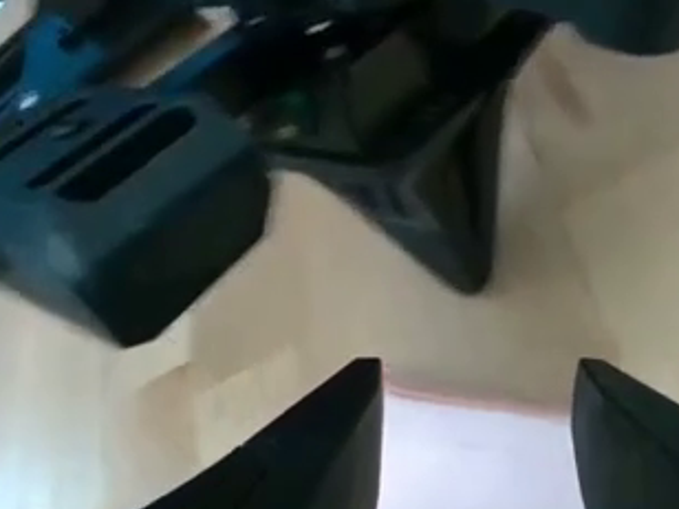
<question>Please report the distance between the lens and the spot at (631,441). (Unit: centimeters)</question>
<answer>Close to 7.8 cm.</answer>
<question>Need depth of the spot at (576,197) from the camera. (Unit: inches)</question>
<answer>Looks like 8.3 in.</answer>
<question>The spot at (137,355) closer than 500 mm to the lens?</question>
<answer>Yes</answer>
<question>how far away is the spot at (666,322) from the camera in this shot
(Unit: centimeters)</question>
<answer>17.8 cm.</answer>
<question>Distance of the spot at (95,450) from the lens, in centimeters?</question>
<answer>Around 30.4 cm.</answer>
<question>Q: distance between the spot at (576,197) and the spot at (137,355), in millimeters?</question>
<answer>Around 197 mm.</answer>
